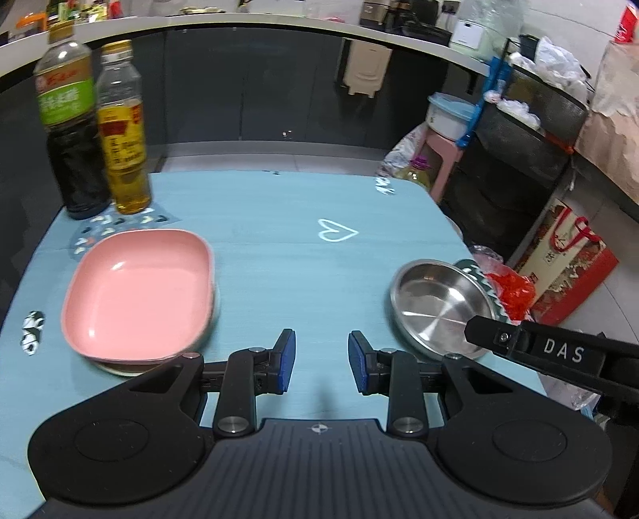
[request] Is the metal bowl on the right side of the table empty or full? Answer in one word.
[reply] Empty
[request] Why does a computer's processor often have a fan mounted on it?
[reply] The fan carries heat away so the processor doesn't overheat.
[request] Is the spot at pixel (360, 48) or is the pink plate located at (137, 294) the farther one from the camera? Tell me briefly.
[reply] The spot at pixel (360, 48) lies farther out.
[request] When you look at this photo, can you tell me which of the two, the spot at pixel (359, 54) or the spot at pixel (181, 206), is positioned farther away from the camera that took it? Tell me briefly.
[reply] The spot at pixel (359, 54), it's more distant.
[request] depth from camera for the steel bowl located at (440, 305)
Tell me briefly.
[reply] 295 mm or so.
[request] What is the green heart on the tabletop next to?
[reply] The heart is white, not green.
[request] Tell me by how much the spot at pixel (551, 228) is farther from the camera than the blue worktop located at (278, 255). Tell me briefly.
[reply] About 440 mm.
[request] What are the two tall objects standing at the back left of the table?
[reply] They are two plastic bottles with yellow caps, one holding dark liquid and the other golden liquid.
